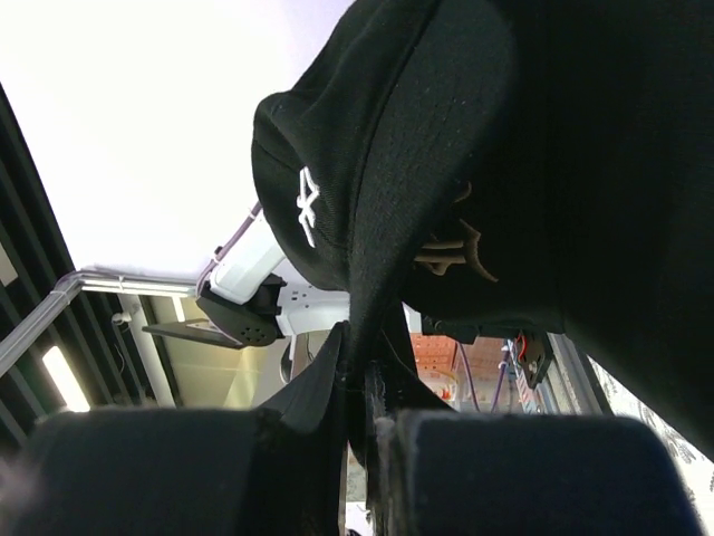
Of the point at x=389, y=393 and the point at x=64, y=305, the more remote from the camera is the point at x=64, y=305.
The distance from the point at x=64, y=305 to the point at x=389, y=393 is 111.0cm.
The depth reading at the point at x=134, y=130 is 80.5cm.
